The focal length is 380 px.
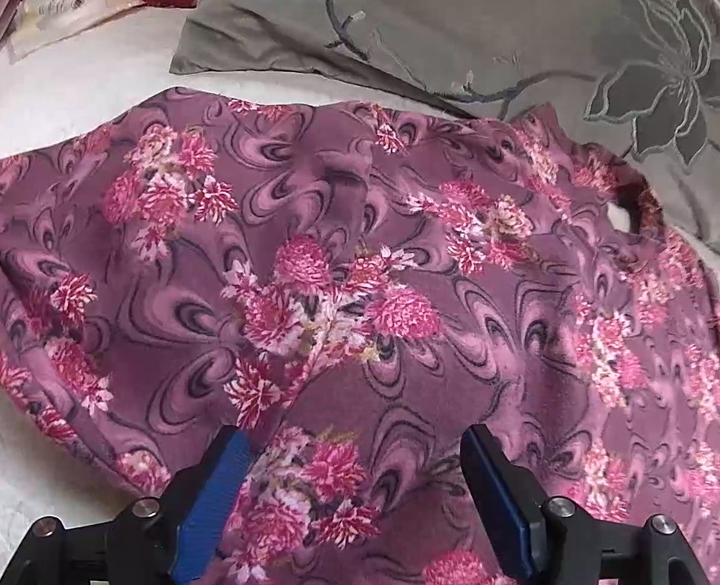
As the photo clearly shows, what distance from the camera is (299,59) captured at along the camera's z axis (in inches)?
8.07

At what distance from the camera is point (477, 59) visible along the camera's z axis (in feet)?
0.678

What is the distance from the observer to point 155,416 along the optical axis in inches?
4.08

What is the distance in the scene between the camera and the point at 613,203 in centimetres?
21.8

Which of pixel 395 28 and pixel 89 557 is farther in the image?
pixel 395 28

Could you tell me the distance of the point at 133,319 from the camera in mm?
111

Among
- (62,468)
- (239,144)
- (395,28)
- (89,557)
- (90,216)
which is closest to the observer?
(89,557)

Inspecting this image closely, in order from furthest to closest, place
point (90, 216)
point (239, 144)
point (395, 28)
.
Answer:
point (395, 28), point (239, 144), point (90, 216)

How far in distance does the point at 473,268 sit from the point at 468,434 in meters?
0.074

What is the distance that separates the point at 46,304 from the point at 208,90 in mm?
150

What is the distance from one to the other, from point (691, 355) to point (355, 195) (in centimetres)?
23.2

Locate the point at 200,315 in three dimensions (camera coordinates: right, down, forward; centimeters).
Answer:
(-5.3, 0.7, 11.9)

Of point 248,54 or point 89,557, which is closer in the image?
point 89,557

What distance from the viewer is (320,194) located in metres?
0.152

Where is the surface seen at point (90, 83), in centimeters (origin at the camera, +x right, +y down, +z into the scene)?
(-17.8, -14.5, 17.8)

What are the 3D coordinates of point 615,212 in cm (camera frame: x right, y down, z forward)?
(16.9, -5.8, 21.0)

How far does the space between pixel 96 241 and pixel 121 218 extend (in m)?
0.013

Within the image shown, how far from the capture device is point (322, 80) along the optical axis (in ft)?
0.696

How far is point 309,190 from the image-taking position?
15.2 cm

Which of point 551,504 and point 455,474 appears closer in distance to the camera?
point 551,504

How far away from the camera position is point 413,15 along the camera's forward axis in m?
0.192

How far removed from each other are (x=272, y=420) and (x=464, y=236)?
0.107m
